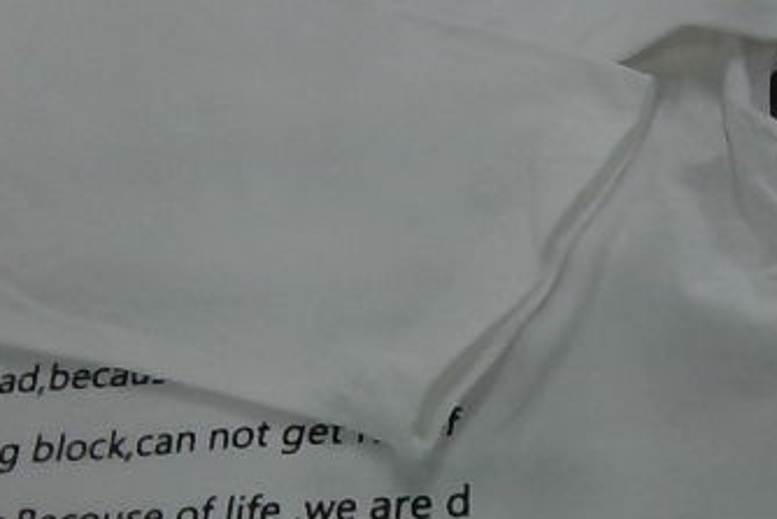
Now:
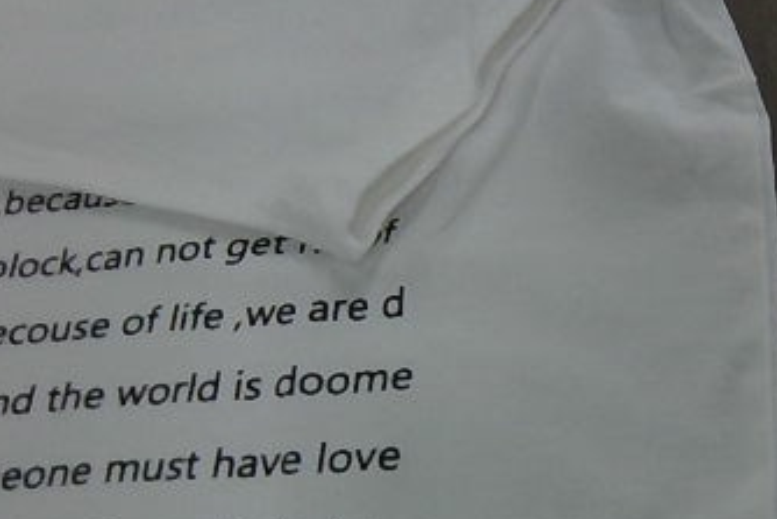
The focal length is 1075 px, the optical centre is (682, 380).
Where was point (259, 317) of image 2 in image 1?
[318, 513]
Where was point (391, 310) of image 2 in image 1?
[457, 509]
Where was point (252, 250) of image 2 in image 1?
[309, 438]
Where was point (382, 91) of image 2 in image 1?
[441, 263]
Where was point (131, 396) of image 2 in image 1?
out of view
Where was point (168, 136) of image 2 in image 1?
[219, 306]
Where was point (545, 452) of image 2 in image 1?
out of view
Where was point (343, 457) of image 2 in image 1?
out of view
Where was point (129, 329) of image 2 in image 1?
out of view
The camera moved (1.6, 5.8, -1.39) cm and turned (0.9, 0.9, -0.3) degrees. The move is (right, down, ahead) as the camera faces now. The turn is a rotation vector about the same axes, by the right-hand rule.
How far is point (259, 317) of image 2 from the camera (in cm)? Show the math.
Match in image 1: (318, 513)
Lens distortion: small
With the camera's turn undone = (318, 513) rotated by (-0.9, -0.9, 0.3) degrees = (298, 529)
Parallax in y = 529 - 317 = 212 px
Pixels from centre = 529 - 380 = 149 px
Depth = (focal length * move down - pixels from centre * move ahead) / parallax = (1075 * 5.8 - 149 * (-1.39)) / 212 = (6235 - (-207.11)) / 212 = 6442.11 / 212 = 30.4 cm
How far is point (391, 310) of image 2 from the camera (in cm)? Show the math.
Match in image 1: (457, 509)
Lens distortion: small
With the camera's turn undone = (457, 509) rotated by (-0.9, -0.9, 0.3) degrees = (438, 525)
Parallax in y = 525 - 310 = 215 px
Pixels from centre = 525 - 380 = 145 px
Depth = (focal length * move down - pixels from centre * move ahead) / parallax = (1075 * 5.8 - 145 * (-1.39)) / 215 = (6235 - (-201.55)) / 215 = 6436.55 / 215 = 29.9 cm
